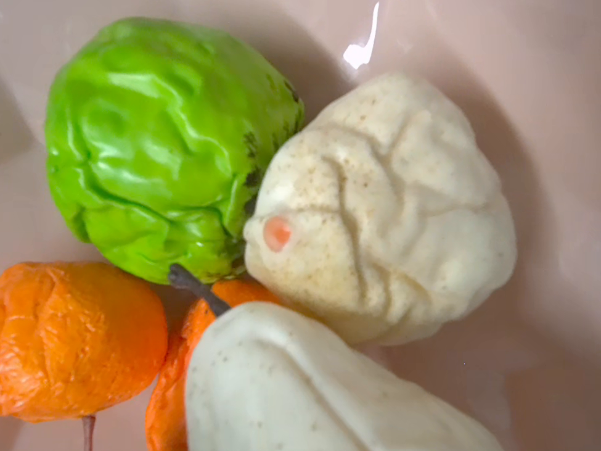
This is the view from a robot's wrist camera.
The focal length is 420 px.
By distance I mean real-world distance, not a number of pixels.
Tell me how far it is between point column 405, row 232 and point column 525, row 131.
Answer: 6.1 cm
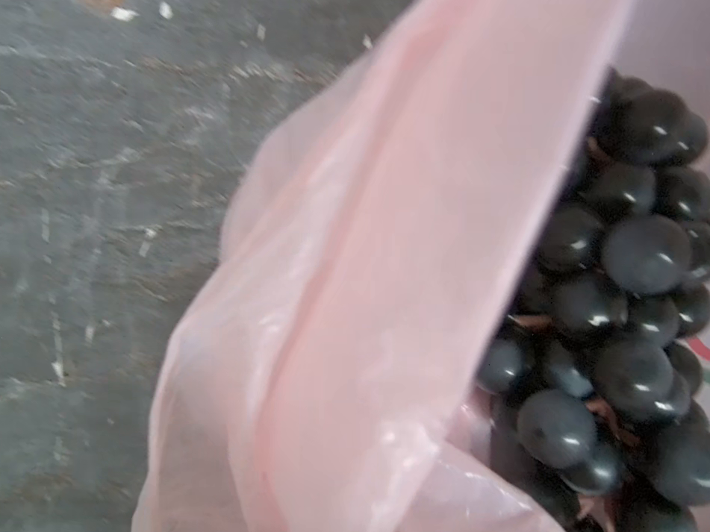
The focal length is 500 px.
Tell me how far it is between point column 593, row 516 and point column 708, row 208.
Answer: 8.6 cm
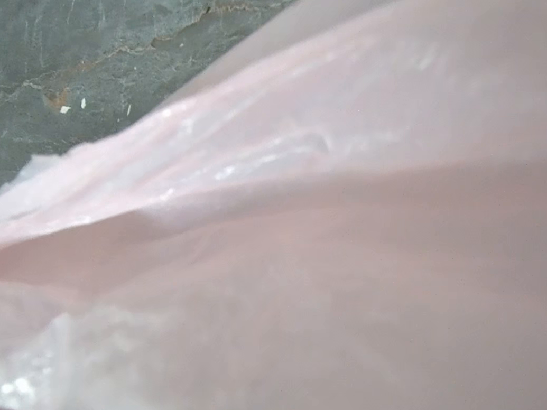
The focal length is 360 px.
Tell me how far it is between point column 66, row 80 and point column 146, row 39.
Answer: 5.7 cm
